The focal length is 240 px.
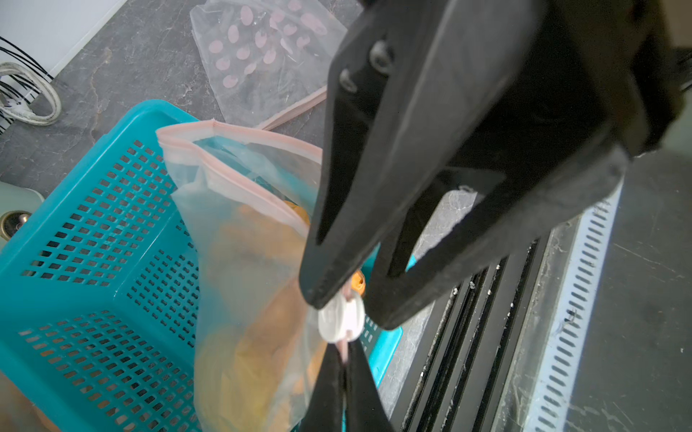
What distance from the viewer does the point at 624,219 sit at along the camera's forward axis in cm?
32.8

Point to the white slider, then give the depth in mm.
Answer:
(341, 318), 81 mm

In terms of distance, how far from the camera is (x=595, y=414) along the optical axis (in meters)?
0.271

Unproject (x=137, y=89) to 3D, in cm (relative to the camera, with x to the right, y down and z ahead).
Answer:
(-34.5, -20.1, 40.4)

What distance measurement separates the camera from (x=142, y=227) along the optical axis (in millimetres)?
313

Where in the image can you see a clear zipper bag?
(239, 232)

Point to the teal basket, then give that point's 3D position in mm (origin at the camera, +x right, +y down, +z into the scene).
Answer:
[93,261], at (-296, 49, 286)

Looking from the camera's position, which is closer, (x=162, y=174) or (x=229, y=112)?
(x=162, y=174)

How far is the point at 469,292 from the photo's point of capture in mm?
319

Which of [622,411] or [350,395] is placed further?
[622,411]

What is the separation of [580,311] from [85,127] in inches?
29.66

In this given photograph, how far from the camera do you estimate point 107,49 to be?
42.7 centimetres

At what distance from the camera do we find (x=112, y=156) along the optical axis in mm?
261

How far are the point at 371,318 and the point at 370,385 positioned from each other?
20 millimetres

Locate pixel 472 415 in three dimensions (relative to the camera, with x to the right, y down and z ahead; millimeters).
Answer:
(147, 212, 278)

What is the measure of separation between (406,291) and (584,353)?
36.4 centimetres

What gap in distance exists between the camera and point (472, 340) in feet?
0.992

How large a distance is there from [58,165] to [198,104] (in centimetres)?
22.5

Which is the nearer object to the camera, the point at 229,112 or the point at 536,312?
the point at 536,312

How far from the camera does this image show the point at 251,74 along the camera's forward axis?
404 millimetres
